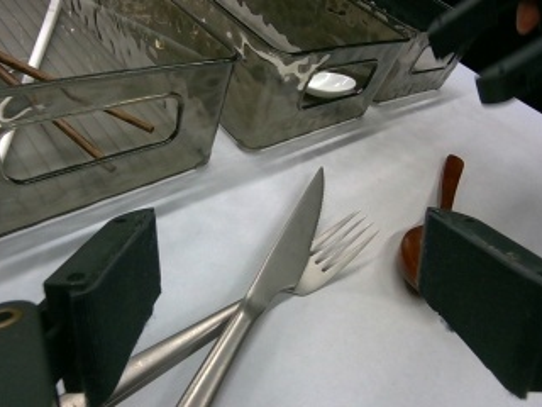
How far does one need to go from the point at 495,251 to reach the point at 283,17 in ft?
1.241

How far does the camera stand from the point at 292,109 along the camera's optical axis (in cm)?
25.4

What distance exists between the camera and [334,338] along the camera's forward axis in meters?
0.185

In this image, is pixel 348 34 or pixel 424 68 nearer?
pixel 348 34

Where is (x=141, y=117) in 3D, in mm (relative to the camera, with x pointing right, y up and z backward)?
(-88, 58, -246)

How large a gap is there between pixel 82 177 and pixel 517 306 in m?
0.175

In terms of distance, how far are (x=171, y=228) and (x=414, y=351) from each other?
14.5 cm

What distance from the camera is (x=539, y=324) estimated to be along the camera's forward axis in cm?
6.8

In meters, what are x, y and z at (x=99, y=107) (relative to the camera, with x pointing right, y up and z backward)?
(-0.073, 0.041, -0.153)

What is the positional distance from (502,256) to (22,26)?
352 millimetres

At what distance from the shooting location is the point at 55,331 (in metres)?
0.061

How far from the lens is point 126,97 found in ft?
0.520

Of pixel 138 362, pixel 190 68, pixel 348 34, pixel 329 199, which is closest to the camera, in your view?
pixel 138 362

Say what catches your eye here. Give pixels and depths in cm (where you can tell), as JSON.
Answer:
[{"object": "steel knife", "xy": [287, 246], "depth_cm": 20.1}, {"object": "wooden spoon", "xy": [412, 256]}, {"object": "fork", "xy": [334, 250], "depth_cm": 22.5}]

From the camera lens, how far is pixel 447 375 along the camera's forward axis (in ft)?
0.625

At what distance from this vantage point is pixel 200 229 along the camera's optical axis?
0.205 metres

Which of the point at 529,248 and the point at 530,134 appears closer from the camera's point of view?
the point at 529,248

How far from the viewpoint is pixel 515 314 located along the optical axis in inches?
2.86
